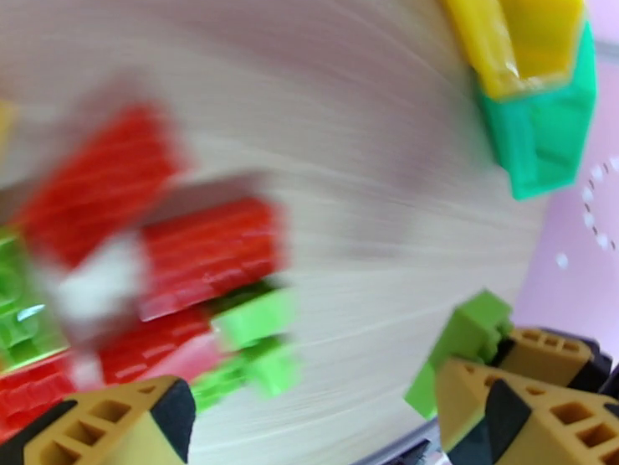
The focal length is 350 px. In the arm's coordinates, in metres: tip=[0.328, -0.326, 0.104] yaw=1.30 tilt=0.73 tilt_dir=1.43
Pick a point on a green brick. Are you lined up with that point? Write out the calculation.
Green brick: pixel (256, 311)
Spot straight below the gripper: (236, 305)
Offset right in the picture ≈ 0.008 m
Offset up in the picture ≈ -0.005 m
Picture right, in the arm's axes = (cos(yaw), sin(yaw)) = (cos(1.30), sin(1.30)) = (0.267, 0.964)
Picture up, in the arm's axes = (-sin(yaw), cos(yaw)) = (-0.964, 0.267)
Move = offset right × picture right + offset up × picture up = 0.008 × (0.267, 0.964) + (-0.005) × (-0.964, 0.267) = (0.007, 0.006) m
Target = tip + move = (0.328, -0.326) + (0.007, 0.006) = (0.335, -0.320) m
Length of the move = √(0.007² + 0.006²) = 0.009 m
Lined up (within 0.02 m)? 0.009 < 0.02, so yes
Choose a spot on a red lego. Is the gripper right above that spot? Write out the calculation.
Red lego: pixel (210, 252)
Spot straight below the gripper: (236, 305)
Offset right in the picture ≈ -0.004 m
Offset up in the picture ≈ 0.022 m
Picture right, in the arm's axes = (cos(yaw), sin(yaw)) = (cos(1.30), sin(1.30)) = (0.267, 0.964)
Picture up, in the arm's axes = (-sin(yaw), cos(yaw)) = (-0.964, 0.267)
Move = offset right × picture right + offset up × picture up = -0.004 × (0.267, 0.964) + 0.022 × (-0.964, 0.267) = (-0.022, 0.002) m
Target = tip + move = (0.328, -0.326) + (-0.022, 0.002) = (0.306, -0.324) m
Length of the move = √((-0.022)² + 0.002²) = 0.022 m
Lined up (within 0.02 m)? 0.022 ≥ 0.02, so no
